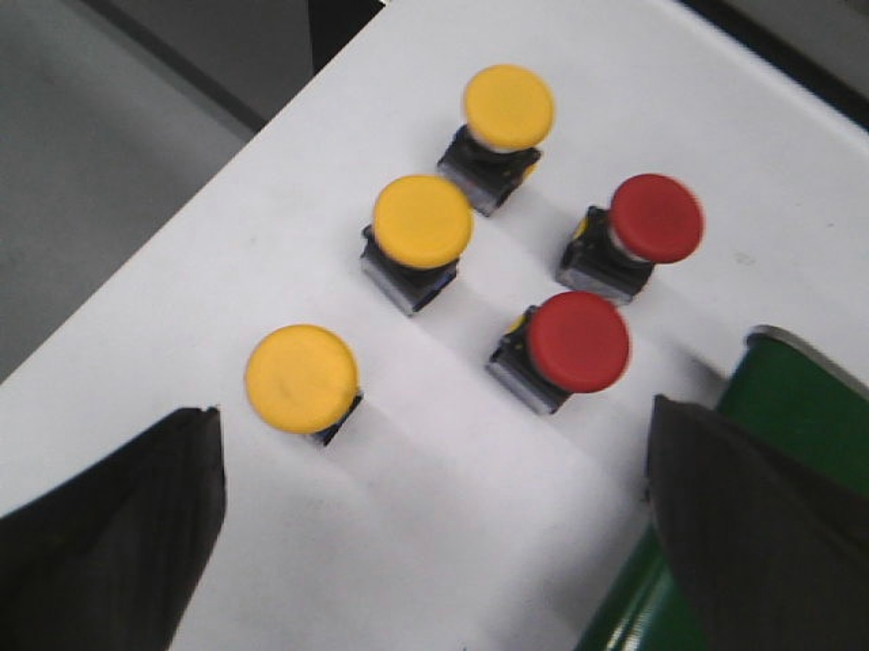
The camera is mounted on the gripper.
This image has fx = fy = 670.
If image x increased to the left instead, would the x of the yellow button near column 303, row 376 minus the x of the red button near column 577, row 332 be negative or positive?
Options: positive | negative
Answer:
positive
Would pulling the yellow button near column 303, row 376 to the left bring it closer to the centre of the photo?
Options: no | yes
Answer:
no
